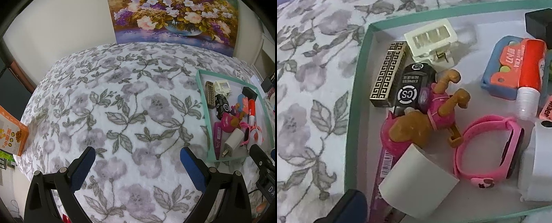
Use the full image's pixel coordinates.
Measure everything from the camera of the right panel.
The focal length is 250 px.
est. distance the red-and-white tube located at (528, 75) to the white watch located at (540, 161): 7.7 cm.
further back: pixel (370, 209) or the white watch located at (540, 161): Pixel (370, 209).
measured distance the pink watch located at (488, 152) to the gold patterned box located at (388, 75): 12.6 cm.
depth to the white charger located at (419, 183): 16.4 cm.
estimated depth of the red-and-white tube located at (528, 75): 18.7 cm.
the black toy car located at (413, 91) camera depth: 21.8 cm.
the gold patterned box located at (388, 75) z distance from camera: 25.5 cm.
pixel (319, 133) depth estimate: 26.3 cm.
